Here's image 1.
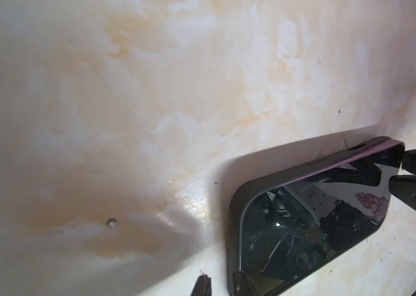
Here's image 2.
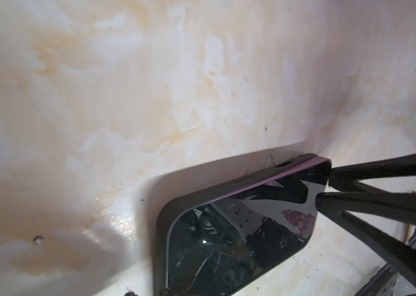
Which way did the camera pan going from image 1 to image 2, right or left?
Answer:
Right
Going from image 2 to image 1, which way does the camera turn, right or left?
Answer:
Left
